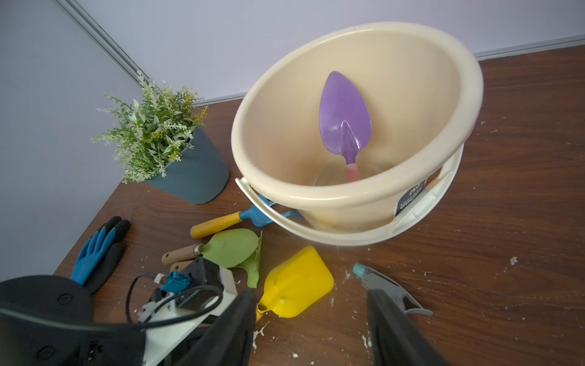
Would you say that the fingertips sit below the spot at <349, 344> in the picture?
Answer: no
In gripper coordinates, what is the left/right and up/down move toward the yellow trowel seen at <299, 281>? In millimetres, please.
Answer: left by 4; down by 141
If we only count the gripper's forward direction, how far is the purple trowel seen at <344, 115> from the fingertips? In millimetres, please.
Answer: 220
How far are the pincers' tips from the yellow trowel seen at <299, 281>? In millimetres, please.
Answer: 189
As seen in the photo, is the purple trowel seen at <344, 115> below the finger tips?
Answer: no
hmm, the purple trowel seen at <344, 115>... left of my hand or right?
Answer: right
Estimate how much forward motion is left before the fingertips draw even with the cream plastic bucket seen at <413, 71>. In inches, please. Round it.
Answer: 7
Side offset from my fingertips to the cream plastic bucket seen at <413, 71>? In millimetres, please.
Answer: right by 114
